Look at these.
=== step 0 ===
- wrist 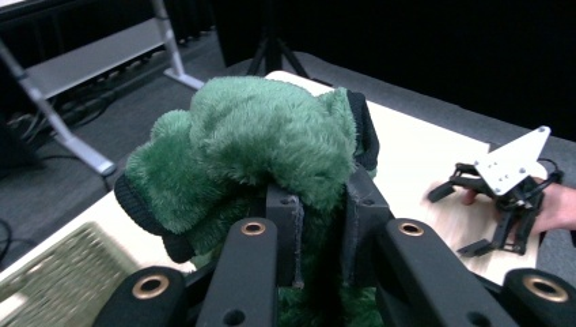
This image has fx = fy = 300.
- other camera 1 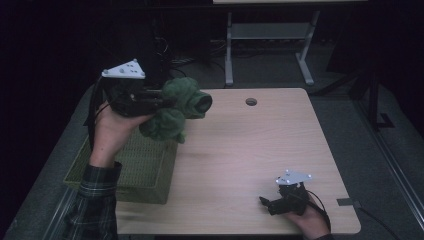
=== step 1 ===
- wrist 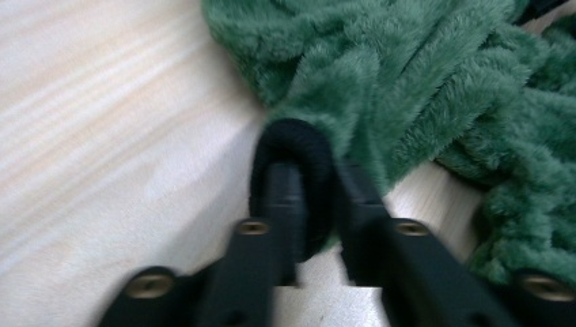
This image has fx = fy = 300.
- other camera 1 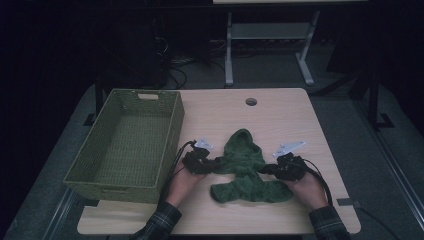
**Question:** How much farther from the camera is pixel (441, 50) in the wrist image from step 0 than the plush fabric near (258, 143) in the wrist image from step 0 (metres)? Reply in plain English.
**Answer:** Pixel (441, 50) in the wrist image from step 0 is 1.39 meters farther back.

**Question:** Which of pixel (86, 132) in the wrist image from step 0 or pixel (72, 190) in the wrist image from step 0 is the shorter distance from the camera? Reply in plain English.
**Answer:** It's pixel (72, 190) in the wrist image from step 0.

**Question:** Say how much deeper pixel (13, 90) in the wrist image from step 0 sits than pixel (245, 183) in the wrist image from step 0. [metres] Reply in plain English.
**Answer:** It's 1.40 meters deeper.

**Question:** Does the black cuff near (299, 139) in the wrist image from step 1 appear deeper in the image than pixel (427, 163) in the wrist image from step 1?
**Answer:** No

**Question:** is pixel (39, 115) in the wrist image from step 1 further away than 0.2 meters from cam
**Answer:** No

